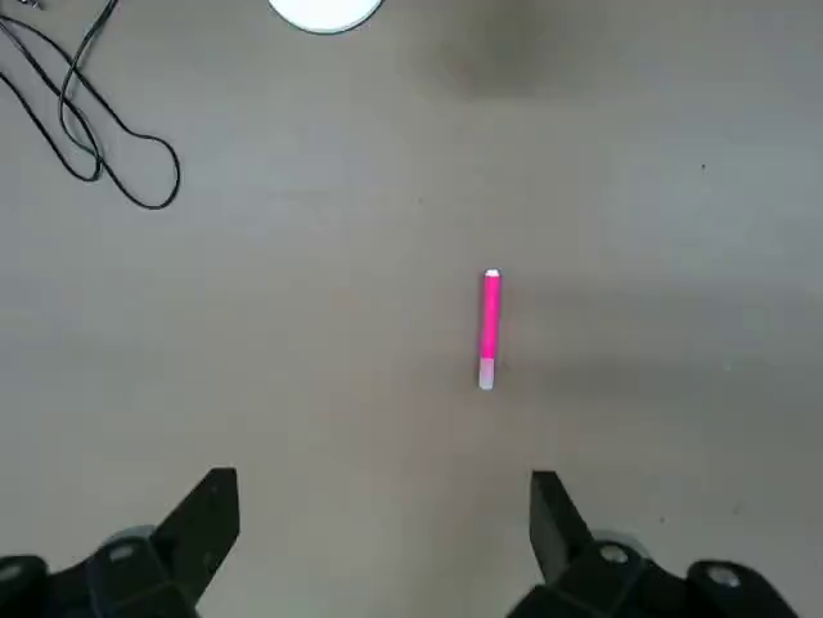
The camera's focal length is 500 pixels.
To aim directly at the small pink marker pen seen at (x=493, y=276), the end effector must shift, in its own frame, up.
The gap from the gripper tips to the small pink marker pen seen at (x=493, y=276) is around 39.9cm.
